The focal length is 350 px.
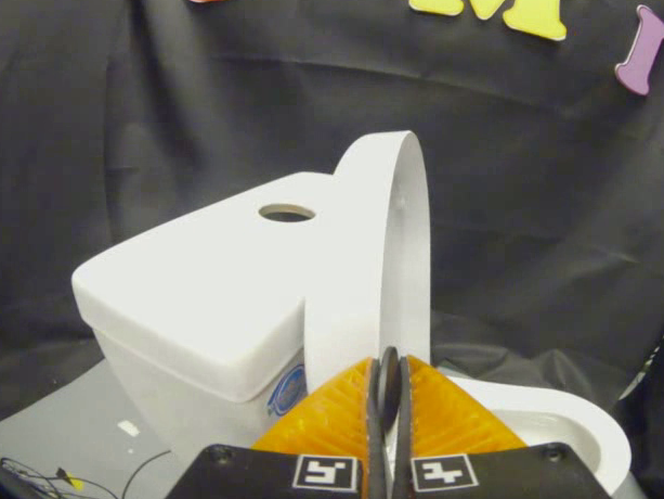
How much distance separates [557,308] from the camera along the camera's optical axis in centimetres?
91.3

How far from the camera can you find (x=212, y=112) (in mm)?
857

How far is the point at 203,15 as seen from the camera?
70.8cm

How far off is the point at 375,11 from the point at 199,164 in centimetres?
67.1

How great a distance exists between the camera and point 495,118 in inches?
28.56

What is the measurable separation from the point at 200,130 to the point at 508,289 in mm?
1047

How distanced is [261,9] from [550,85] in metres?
0.783

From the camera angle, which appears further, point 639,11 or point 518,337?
point 518,337

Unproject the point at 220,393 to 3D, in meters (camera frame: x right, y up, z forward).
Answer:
(-0.048, -0.068, 0.127)

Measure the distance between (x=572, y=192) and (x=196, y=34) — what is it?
3.829ft

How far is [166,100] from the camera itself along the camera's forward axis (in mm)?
853

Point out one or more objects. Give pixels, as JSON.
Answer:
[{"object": "toilet lid", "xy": [383, 260]}, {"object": "grey floor", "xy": [60, 430]}]

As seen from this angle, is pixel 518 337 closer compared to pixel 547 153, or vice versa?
pixel 547 153

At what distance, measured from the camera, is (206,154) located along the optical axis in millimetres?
920

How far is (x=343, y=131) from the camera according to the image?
833mm

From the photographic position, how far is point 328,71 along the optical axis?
0.755 metres

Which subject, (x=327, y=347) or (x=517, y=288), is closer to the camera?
(x=327, y=347)

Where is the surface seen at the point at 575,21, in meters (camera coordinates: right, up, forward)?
(0.567, 0.641, 0.505)
